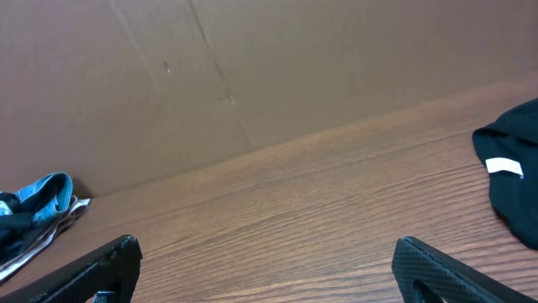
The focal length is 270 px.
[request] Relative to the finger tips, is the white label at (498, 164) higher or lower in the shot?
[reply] Higher.
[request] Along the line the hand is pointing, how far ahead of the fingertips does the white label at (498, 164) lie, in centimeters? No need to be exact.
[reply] About 23 centimeters.
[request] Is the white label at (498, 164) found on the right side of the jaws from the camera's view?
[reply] yep
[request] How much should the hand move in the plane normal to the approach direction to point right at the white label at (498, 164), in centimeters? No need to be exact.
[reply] 29 centimeters right, 8 centimeters down.
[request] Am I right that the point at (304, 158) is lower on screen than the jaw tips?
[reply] Nope.
